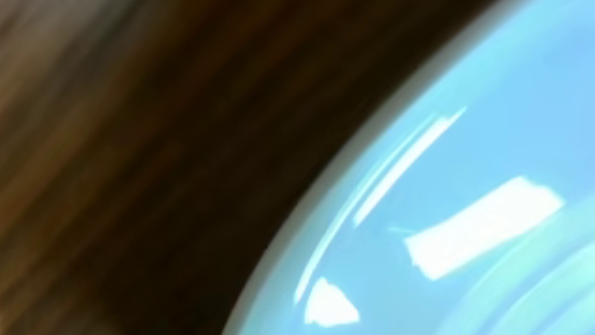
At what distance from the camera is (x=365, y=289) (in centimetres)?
8.7

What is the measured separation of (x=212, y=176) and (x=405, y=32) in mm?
29

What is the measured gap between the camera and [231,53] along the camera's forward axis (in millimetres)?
73

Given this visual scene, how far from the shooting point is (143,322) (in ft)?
0.294

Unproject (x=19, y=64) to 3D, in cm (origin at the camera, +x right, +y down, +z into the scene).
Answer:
(-3.3, -1.2, 7.0)

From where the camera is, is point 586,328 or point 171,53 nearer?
point 171,53

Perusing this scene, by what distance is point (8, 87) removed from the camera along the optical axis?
7.1cm

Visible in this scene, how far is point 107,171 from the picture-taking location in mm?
77

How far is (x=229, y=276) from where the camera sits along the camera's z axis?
8.7cm

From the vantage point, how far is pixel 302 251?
0.274ft

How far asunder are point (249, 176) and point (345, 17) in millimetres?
23

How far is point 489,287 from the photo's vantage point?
0.294ft

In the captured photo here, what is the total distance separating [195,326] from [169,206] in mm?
22

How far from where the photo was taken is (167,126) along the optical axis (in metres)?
0.076

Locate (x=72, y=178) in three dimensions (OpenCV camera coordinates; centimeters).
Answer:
(-3.0, 0.1, 7.7)

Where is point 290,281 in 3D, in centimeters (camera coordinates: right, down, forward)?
(-0.1, 1.6, 8.5)

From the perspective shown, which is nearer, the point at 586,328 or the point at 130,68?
the point at 130,68

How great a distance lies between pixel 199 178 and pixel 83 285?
2.5 centimetres

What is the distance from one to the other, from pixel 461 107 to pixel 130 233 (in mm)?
46

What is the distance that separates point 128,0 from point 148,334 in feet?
0.164
